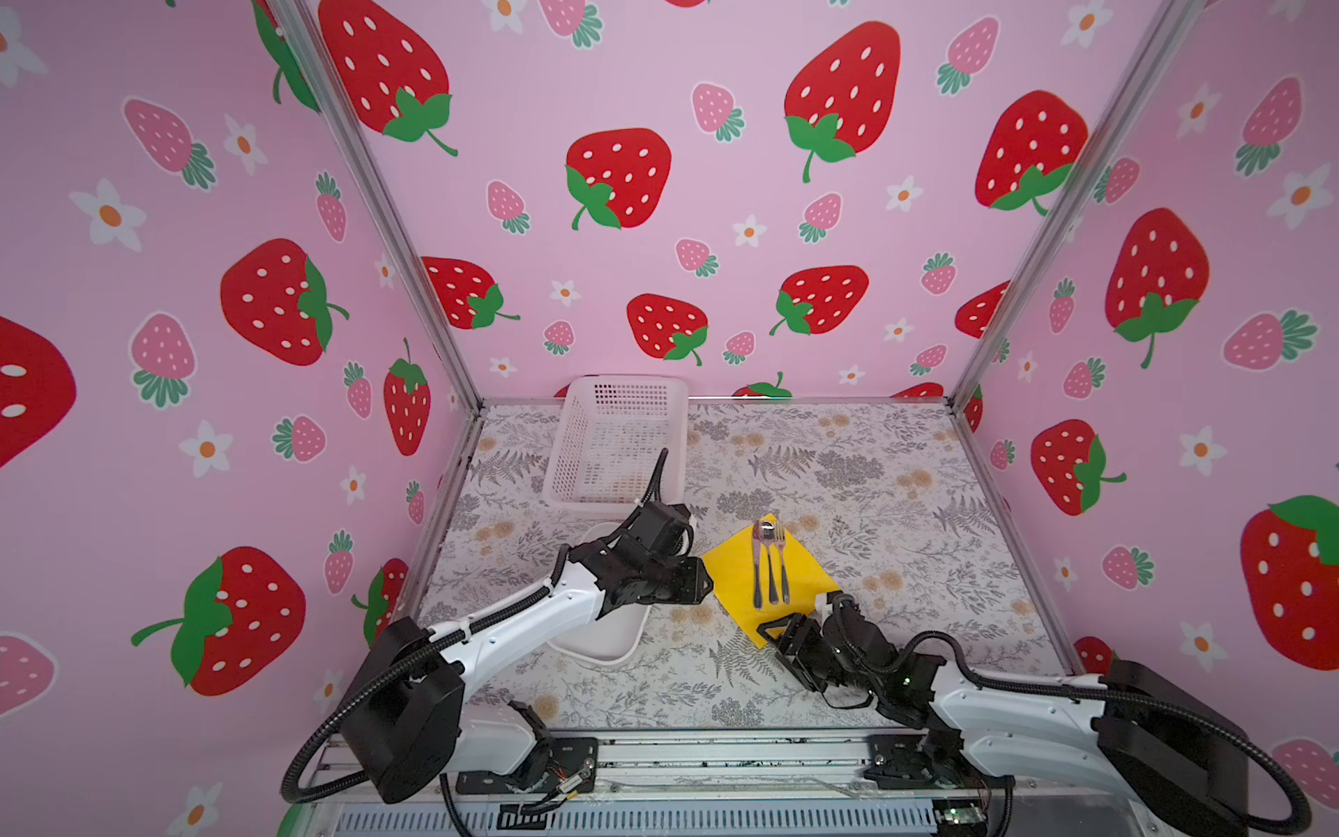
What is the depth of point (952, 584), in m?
0.95
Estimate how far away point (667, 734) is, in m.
0.80
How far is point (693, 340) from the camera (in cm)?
116.0
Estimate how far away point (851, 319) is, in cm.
111.0
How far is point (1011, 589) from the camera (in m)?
0.94
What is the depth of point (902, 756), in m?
0.76
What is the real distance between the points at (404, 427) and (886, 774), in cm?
101.6
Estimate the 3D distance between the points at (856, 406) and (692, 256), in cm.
54.3
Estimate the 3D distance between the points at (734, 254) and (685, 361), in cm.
28.5
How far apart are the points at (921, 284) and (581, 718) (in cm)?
103.2
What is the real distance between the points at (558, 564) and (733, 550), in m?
0.49
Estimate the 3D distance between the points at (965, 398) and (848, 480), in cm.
41.5
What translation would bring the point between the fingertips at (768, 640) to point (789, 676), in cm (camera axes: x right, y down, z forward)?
3.3, 5.9, -0.3
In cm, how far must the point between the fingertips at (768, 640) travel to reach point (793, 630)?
9.5
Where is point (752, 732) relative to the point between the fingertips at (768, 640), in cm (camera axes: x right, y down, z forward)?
-3.5, 11.7, -6.4
